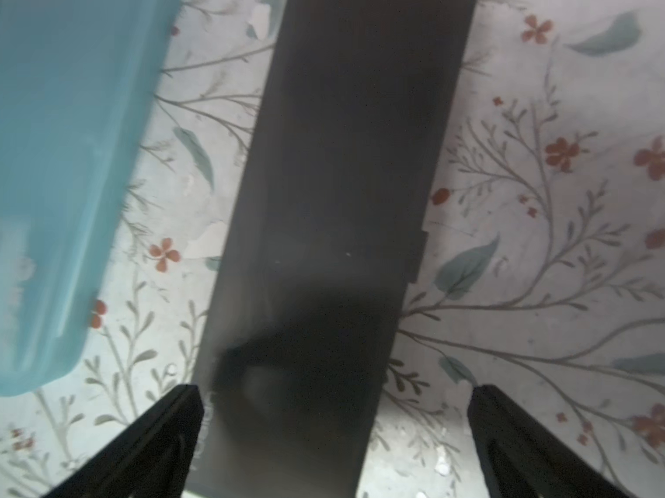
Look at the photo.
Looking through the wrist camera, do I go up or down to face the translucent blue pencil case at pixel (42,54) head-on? Should be up.
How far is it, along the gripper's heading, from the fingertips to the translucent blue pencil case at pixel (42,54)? 9.9 cm.
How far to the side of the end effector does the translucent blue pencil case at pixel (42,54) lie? Just about 14.2 cm to the left.
